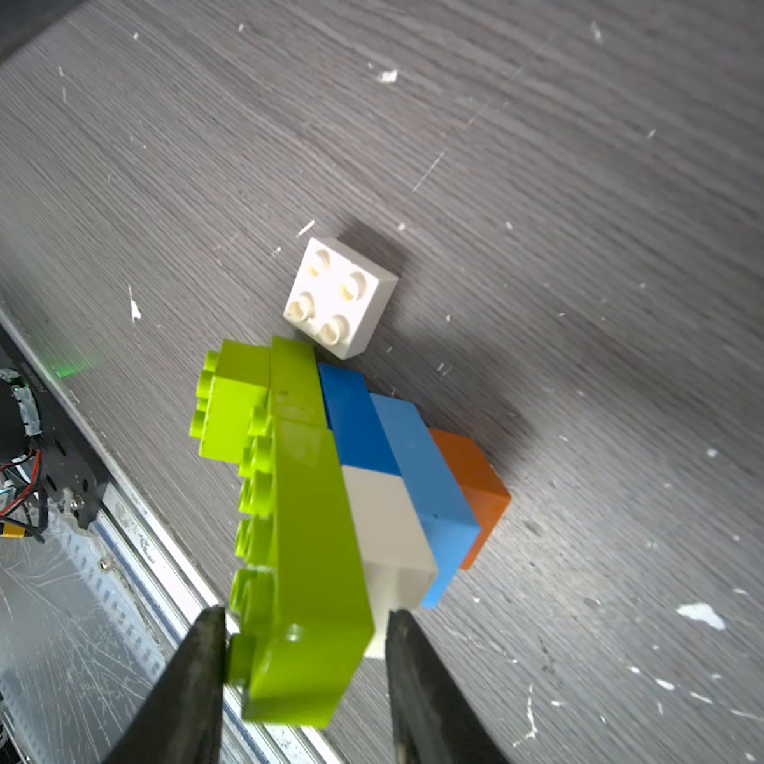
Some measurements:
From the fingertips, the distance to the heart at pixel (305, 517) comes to 26 mm.
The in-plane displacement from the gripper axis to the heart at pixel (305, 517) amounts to 9 mm left and 23 mm up.
